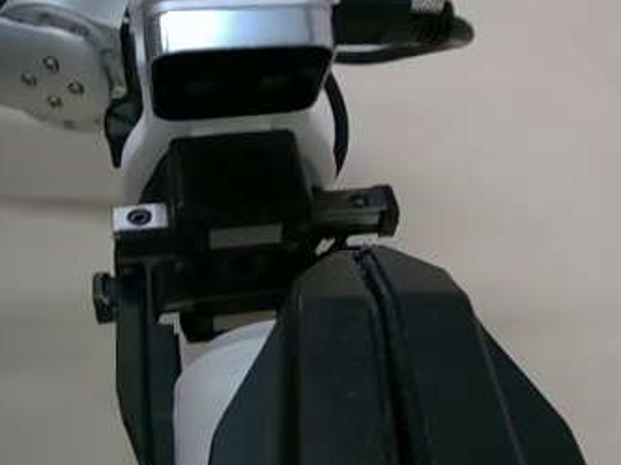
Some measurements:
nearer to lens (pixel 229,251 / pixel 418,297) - pixel 418,297
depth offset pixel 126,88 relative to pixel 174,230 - 6.9 centimetres
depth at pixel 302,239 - 19.4 centimetres
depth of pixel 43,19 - 24.6 centimetres
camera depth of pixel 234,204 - 18.3 centimetres
